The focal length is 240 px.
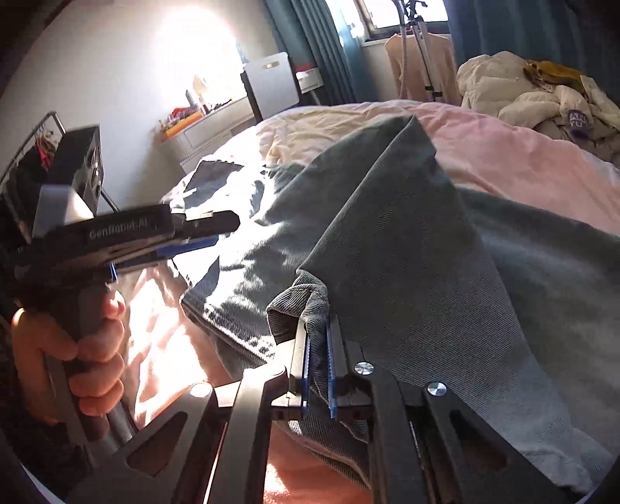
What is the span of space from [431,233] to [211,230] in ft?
0.47

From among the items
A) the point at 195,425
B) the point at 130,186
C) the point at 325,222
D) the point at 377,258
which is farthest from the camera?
the point at 130,186

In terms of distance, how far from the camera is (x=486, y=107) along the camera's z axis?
52.3 centimetres

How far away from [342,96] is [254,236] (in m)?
1.67

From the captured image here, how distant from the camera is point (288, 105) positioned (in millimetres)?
1132

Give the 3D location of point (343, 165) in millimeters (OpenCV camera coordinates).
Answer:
(26, -86, 201)

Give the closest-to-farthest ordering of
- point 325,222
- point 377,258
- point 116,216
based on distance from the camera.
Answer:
point 116,216 < point 377,258 < point 325,222

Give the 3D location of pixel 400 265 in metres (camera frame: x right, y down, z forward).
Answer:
(0.049, 0.003, 0.130)

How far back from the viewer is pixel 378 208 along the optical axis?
133 mm

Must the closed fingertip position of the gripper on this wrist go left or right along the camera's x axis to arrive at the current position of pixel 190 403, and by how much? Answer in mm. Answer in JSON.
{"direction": "left", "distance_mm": 40}

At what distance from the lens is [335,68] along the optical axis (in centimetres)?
123.4

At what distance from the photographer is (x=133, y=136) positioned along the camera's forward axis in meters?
1.01

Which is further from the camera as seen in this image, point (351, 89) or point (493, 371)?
point (351, 89)

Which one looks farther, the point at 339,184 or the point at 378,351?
the point at 339,184

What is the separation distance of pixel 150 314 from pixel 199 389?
0.25 m

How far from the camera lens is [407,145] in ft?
0.47

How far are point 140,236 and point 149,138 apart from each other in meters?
1.59

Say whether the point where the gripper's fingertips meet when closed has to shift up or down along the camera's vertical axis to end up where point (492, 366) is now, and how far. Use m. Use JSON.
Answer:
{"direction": "down", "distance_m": 0.021}

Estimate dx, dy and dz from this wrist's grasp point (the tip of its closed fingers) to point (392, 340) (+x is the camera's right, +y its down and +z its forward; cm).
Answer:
(4.0, 0.6, -1.3)

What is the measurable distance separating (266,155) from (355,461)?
0.50 m

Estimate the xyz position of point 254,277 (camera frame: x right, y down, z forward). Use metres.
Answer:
(-0.046, 0.013, 0.174)

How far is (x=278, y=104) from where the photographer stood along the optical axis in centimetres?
108.4

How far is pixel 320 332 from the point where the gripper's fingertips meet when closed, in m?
0.03

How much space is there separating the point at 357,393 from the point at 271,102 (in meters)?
1.34

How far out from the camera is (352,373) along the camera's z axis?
0.07 meters

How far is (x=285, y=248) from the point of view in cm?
18.6

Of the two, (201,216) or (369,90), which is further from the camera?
(369,90)
